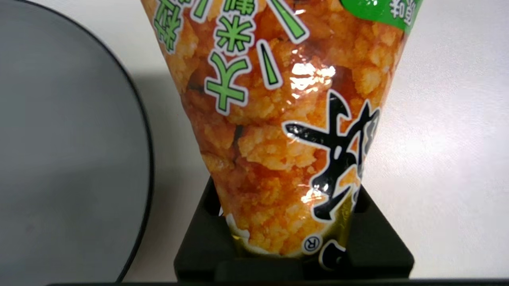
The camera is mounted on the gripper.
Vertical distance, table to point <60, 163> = 0 millimetres
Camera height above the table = 174 millimetres
